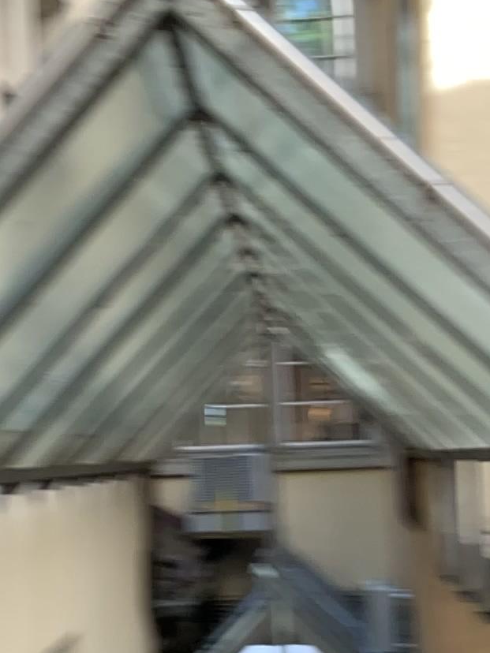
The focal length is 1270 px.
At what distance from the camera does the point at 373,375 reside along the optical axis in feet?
12.3

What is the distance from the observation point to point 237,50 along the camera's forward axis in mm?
2111

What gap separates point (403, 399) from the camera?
3726 millimetres

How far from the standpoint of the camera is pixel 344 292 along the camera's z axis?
3.29 meters

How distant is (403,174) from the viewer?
206 centimetres

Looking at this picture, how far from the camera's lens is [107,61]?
214 centimetres

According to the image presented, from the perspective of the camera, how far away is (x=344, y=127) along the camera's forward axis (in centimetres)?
207

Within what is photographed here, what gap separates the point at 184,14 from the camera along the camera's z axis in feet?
6.94
